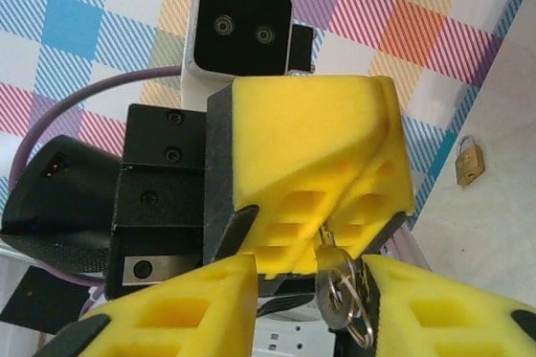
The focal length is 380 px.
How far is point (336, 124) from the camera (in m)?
0.08
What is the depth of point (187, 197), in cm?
13.3
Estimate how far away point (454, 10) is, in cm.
60.5
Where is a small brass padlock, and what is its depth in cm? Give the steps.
Location: (471, 161)
Edge pixels: (455, 161), (483, 158)
Span in pixels = √((483 - 455)² + (161 - 158)²) = 28 px
Real span ≈ 4.1 cm
Depth = focal length × real span / span in pixels = 380 × 4.1 / 28 = 55.6 cm
